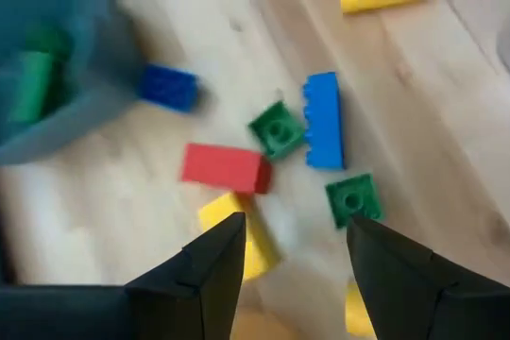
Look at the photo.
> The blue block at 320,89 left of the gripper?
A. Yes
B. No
B.
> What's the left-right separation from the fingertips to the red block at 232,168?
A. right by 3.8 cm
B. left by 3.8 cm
B.
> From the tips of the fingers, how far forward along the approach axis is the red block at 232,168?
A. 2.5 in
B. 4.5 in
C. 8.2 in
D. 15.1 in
B.
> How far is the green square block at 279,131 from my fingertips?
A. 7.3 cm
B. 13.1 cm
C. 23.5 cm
B.
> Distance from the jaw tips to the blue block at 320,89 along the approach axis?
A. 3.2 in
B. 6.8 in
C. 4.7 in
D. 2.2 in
C.
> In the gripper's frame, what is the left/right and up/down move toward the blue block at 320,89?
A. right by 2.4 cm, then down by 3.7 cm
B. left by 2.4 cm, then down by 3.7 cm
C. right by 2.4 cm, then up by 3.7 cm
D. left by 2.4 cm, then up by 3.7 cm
C.
